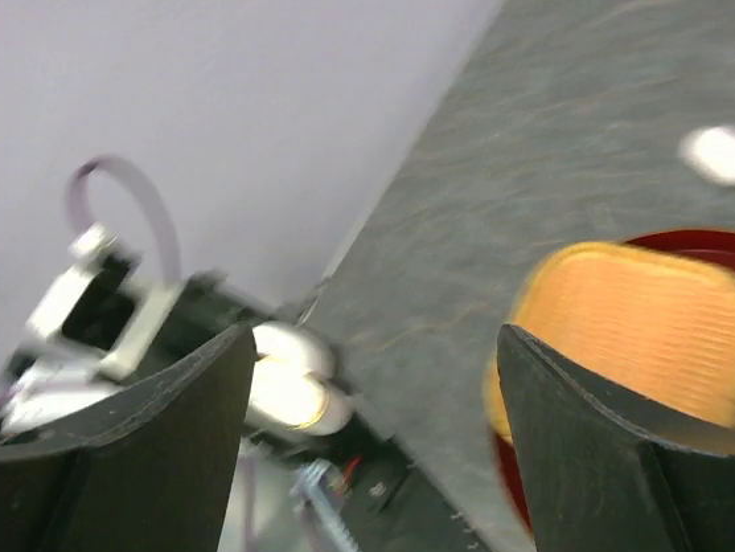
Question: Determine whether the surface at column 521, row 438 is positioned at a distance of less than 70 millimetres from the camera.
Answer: No.

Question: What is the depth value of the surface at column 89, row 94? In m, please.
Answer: Approx. 0.63 metres.

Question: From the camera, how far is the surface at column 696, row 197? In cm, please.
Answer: Approx. 45 centimetres.

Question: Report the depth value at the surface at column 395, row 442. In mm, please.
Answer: Approx. 586 millimetres.

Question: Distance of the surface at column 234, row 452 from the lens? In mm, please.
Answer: Approx. 132 millimetres.

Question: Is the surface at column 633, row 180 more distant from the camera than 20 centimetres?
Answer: Yes.

